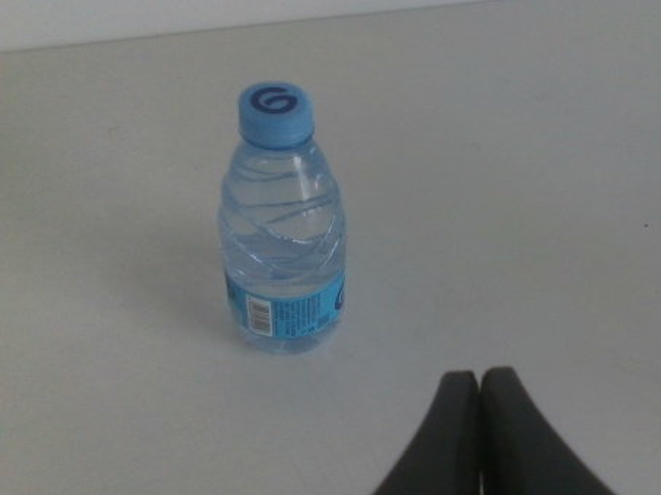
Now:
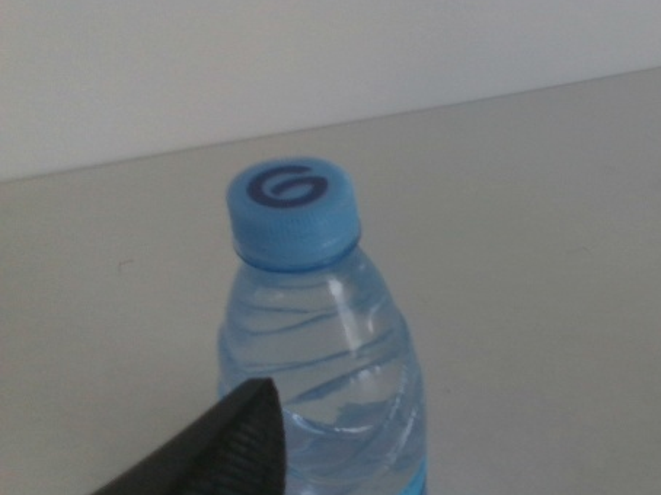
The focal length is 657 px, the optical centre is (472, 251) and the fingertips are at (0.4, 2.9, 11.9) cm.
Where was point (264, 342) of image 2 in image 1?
[252, 188]
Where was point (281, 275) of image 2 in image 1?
[266, 151]
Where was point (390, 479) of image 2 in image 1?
[323, 273]
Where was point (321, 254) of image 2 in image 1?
[290, 141]
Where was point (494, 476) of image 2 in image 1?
[390, 287]
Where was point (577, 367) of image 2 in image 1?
[455, 226]
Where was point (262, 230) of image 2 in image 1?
[257, 124]
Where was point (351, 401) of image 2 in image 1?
[302, 226]
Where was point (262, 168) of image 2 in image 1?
[259, 87]
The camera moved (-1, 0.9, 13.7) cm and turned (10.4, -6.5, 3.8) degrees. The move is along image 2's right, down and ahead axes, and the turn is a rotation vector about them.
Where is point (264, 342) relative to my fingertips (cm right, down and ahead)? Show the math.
In image 1: (252, 188)
Lens distortion: small
Without the rotation = (252, 188) rotated by (-10.4, 6.5, -3.8) degrees = (332, 320)
Parallax in x = 332 - 264 = 68 px
Pixels from centre = 332 - 472 = -140 px
Depth = (focal length * move right - pixels from centre * move ahead) / parallax = (657 * (-1) - (-140) * 13.7) / 68 = (-657 - (-1918)) / 68 = 1261 / 68 = 18.5 cm
Right of the camera = (x - centre x) * depth / focal length = (264 - 472) * 18.5 / 657 = -5.9 cm
Down from the camera = (y - centre y) * depth / focal length = (342 - 251) * 18.5 / 657 = 2.6 cm
Offset = (right, down, depth) - fingertips = (-5.9, 2.6, 18.5) - (0.4, 2.9, 11.9) = (-6.3, -0.3, 6.6) cm
Between the fingers? no
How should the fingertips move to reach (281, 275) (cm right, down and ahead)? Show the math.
In image 1: (266, 151)
Lens distortion: small
Without the rotation = (266, 151) rotated by (-10.4, 6.5, -3.8) degrees = (345, 283)
Parallax in x = 345 - 281 = 64 px
Pixels from centre = 345 - 472 = -127 px
Depth = (focal length * move right - pixels from centre * move ahead) / parallax = (657 * (-1) - (-127) * 13.7) / 64 = (-657 - (-1739.9)) / 64 = 1082.9 / 64 = 16.9 cm
Right of the camera = (x - centre x) * depth / focal length = (281 - 472) * 16.9 / 657 = -4.9 cm
Down from the camera = (y - centre y) * depth / focal length = (275 - 251) * 16.9 / 657 = 0.6 cm
Offset = (right, down, depth) - fingertips = (-4.9, 0.6, 16.9) - (0.4, 2.9, 11.9) = (-5.3, -2.3, 5.0) cm
Between the fingers? no
